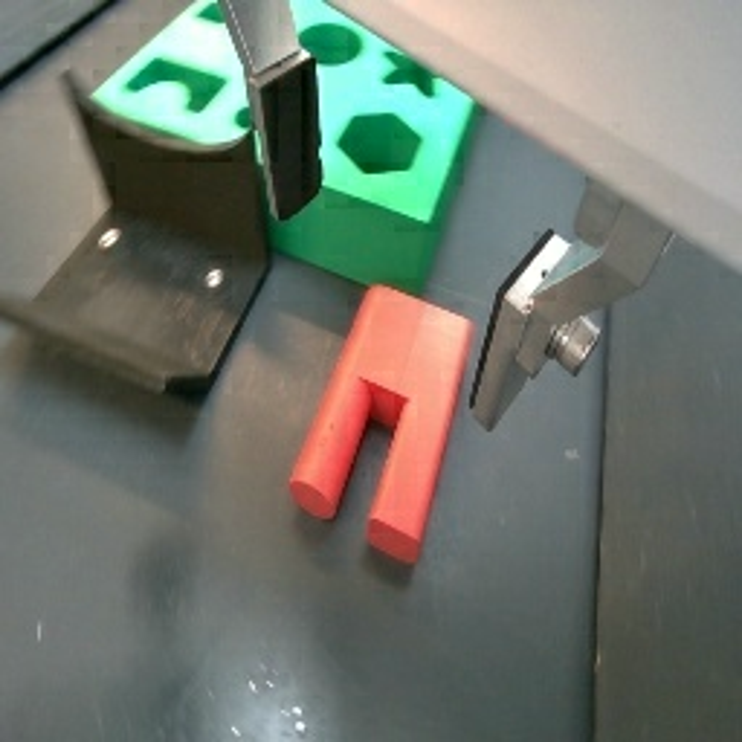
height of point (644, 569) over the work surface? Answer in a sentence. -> Its height is 2.3 cm.
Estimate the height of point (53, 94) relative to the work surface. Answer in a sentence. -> Its height is 0.0 cm.
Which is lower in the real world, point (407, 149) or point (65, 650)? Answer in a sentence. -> Point (65, 650) is lower.
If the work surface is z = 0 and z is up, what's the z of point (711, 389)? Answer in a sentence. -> It's 4.4 cm up.
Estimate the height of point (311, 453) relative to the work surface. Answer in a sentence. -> It's 2.3 cm up.
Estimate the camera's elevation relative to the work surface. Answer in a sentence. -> The camera is at 20.5 cm.
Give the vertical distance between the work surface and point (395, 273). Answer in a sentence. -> It's 1.6 cm up.
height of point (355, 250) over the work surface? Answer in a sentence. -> Its height is 2.0 cm.
